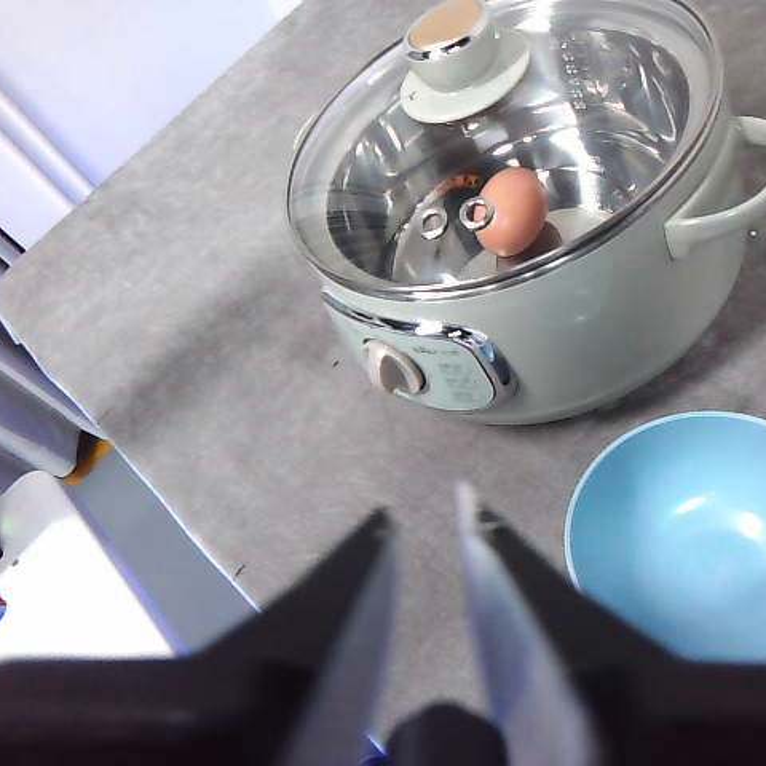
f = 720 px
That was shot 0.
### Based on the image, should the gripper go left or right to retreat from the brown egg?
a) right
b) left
b)

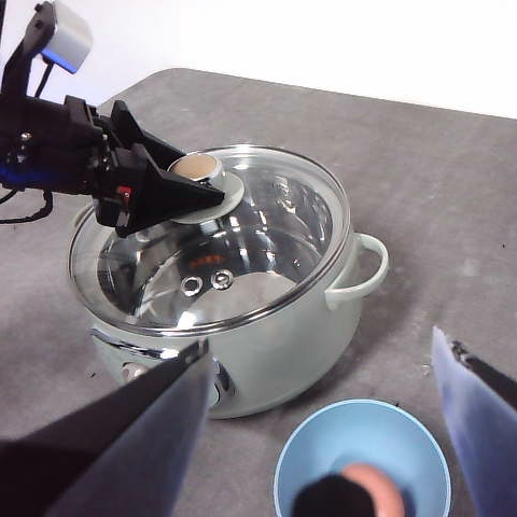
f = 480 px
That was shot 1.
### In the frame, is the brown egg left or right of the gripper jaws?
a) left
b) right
b)

